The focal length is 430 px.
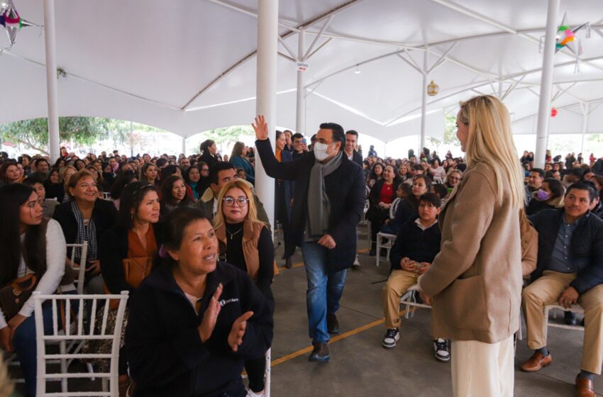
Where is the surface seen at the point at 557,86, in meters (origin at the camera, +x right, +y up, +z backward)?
(14.70, 6.42, -24.75)

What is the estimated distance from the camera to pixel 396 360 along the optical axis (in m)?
3.50

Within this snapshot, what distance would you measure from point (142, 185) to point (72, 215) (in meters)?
1.05

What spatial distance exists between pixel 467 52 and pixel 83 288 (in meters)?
17.5

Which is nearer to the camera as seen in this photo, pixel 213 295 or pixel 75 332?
pixel 213 295

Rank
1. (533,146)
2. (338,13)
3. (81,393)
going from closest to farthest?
(81,393)
(338,13)
(533,146)

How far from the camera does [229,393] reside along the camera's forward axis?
1.90 m

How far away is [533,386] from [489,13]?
1178cm

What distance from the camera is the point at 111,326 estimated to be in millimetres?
2691

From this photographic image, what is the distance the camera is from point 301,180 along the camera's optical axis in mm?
3508

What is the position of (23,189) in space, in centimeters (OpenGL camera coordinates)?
(-187, 6, -290)

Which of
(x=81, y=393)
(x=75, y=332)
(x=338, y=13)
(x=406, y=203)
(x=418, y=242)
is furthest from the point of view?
(x=338, y=13)

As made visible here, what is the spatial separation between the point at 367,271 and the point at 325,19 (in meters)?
8.15

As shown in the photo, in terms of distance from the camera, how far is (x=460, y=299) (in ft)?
6.47

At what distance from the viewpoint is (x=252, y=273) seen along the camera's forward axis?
2.79m

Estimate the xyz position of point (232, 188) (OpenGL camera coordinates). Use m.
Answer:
(-0.46, 0.07, -2.83)

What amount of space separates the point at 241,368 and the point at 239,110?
22609mm

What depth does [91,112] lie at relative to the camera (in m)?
19.8

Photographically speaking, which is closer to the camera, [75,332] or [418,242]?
[75,332]

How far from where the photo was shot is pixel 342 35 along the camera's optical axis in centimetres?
1379

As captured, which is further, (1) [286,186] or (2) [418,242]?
(1) [286,186]

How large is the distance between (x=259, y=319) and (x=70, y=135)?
22.6m

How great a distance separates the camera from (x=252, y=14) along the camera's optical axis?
35.0ft
